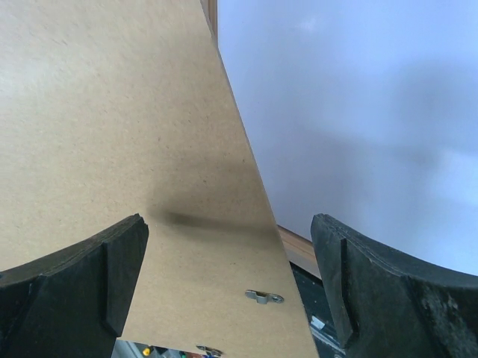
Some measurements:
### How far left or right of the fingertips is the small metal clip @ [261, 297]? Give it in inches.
Right 0.7 inches.

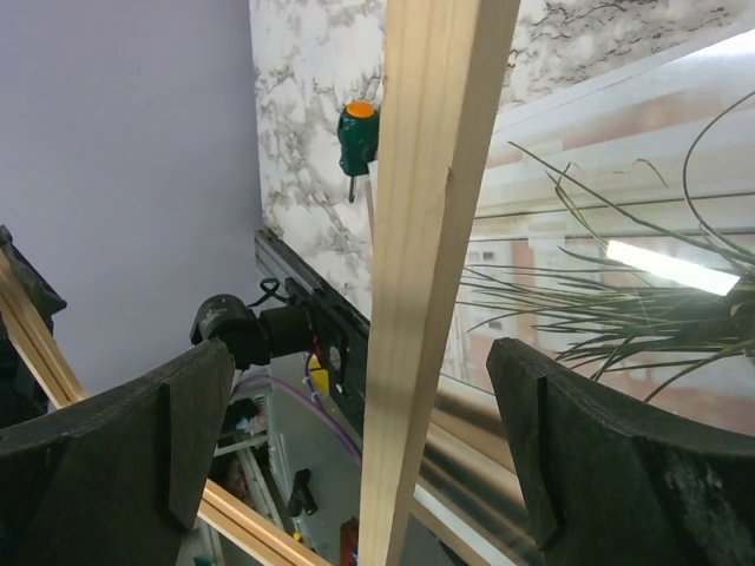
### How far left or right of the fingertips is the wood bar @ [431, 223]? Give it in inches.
Right 0.6 inches.

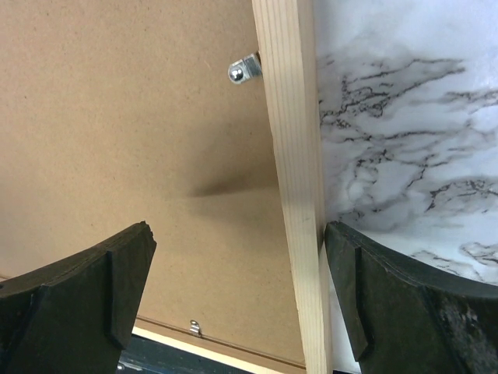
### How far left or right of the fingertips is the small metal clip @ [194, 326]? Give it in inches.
Left 1.6 inches.

